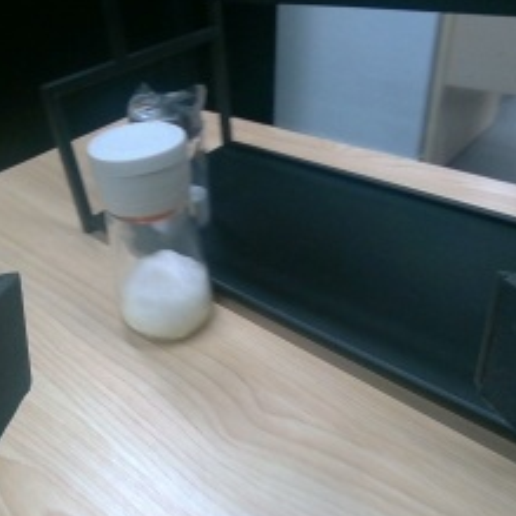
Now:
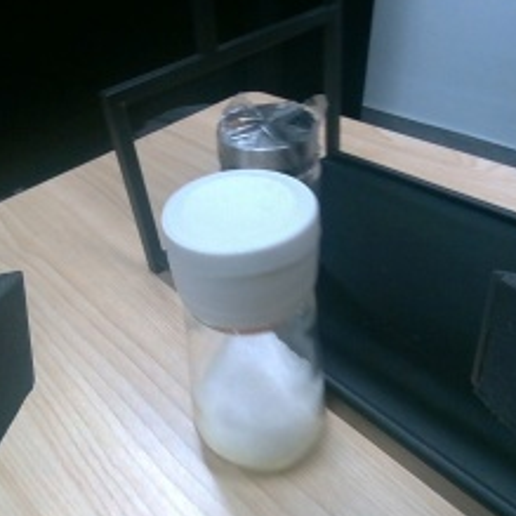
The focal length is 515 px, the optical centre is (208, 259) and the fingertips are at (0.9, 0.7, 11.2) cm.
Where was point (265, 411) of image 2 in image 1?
[168, 295]
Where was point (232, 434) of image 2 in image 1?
[145, 312]
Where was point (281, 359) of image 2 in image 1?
[179, 263]
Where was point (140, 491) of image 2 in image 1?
[81, 363]
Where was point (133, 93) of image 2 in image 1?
[65, 87]
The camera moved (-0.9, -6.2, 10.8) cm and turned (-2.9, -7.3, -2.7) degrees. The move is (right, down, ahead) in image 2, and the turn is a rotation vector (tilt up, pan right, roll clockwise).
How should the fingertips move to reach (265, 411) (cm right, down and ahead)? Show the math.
Match in image 1: (168, 295)
Lens distortion: small
With the camera's turn undone = (168, 295) rotated by (2.9, 7.3, 2.7) degrees = (233, 268)
Shift in y = 268 - 411 = -143 px
Pixels from centre = 268 - 259 = 9 px
Depth = (focal length * move down - pixels from centre * move ahead) / shift = (515 * (-6.2) - 9 * 10.8) / (-143) = (-3193 - 97.2) / (-143) = -3290.2 / (-143) = 23.0 cm
Right of the camera = (x - centre x) * depth / focal length = (265 - 208) * 23.0 / 515 = 2.5 cm
Down from the camera = (y - centre y) * depth / focal length = (411 - 259) * 23.0 / 515 = 6.8 cm
From the fingertips = (right, down, depth) - fingertips = (2.5, 6.8, 23.0) - (0.9, 0.7, 11.2) = (1.6, 6.1, 11.8) cm
Would the fingertips close on that exact spot? no
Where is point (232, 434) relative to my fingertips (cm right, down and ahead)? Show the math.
Match in image 1: (145, 312)
Lens distortion: small
With the camera's turn undone = (145, 312) rotated by (2.9, 7.3, 2.7) degrees = (209, 284)
Shift in y = 284 - 434 = -150 px
Pixels from centre = 284 - 259 = 25 px
Depth = (focal length * move down - pixels from centre * move ahead) / shift = (515 * (-6.2) - 25 * 10.8) / (-150) = (-3193 - 270) / (-150) = -3463 / (-150) = 23.1 cm
Right of the camera = (x - centre x) * depth / focal length = (232 - 208) * 23.1 / 515 = 1.1 cm
Down from the camera = (y - centre y) * depth / focal length = (434 - 259) * 23.1 / 515 = 7.8 cm
From the fingertips = (right, down, depth) - fingertips = (1.1, 7.8, 23.1) - (0.9, 0.7, 11.2) = (0.2, 7.1, 11.9) cm
Would the fingertips close on that exact spot? no
